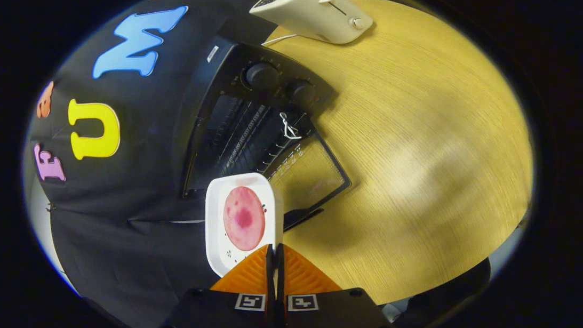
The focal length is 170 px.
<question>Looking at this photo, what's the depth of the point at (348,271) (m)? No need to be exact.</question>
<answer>approx. 0.21 metres</answer>
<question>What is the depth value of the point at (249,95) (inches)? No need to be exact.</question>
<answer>approx. 8 inches</answer>
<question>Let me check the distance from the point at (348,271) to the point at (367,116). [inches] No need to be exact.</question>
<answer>approx. 11 inches</answer>
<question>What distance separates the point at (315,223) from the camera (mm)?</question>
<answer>approx. 286 millimetres</answer>
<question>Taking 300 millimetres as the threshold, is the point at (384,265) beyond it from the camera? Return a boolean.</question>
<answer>false</answer>
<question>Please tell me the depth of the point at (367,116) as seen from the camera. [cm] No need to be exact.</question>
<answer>approx. 24 centimetres</answer>
